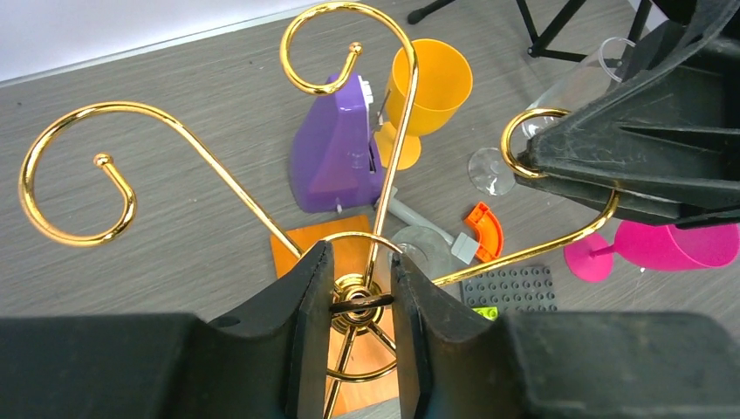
Prompt: Tell me if the surface at (x=142, y=53) is nearer to the camera than 30 in.
(a) Yes (b) No
Response: a

Prompt: Can you tell if the yellow goblet @ (x=432, y=87) is more than 7 in away from the camera?
(a) No (b) Yes
Response: b

Prompt: Looking at this photo, what's the depth of the surface at (x=394, y=102)?
(a) 14.8 in (b) 58.4 in (c) 29.4 in
Response: a

Prompt: 3 in — is the surface at (x=709, y=51) closer than that to the camera?
(a) No (b) Yes
Response: a

Prompt: How far does the surface at (x=9, y=226) lie from the point of view of this shot?
(a) 16.8 in (b) 8.2 in
Response: a

Prompt: Could you check which is nearer to the camera, the surface at (x=716, y=205) or the surface at (x=157, y=298)?
(a) the surface at (x=716, y=205) (b) the surface at (x=157, y=298)
Response: a

Prompt: Less than 9 in from the camera: is that where the surface at (x=37, y=106) is?
(a) No (b) Yes
Response: a

